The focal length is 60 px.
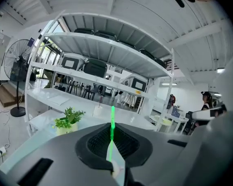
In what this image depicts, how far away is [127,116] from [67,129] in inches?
33.89

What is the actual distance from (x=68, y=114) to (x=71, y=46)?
1051 millimetres

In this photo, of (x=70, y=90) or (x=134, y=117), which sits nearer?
(x=134, y=117)

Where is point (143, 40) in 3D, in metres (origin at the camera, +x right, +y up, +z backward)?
(0.456, 0.849, -0.793)

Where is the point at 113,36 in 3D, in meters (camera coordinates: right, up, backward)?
(-0.024, 0.713, -0.614)

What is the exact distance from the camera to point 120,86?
0.599 meters

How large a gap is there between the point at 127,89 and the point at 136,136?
575mm

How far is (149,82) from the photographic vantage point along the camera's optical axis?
1335 mm

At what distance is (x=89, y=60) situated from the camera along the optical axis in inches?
26.02

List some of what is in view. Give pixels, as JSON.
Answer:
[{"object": "green star stick", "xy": [112, 124]}]

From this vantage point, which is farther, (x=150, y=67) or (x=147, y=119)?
(x=147, y=119)

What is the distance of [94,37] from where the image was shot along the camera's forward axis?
47.9 cm

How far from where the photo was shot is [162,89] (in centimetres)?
432.9

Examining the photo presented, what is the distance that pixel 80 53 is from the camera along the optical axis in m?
0.890

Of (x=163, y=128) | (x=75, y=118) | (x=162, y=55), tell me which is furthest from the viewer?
(x=163, y=128)

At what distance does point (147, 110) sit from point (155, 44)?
1.290 metres

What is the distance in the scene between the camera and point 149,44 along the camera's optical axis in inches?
31.86

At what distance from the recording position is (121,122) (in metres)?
0.679
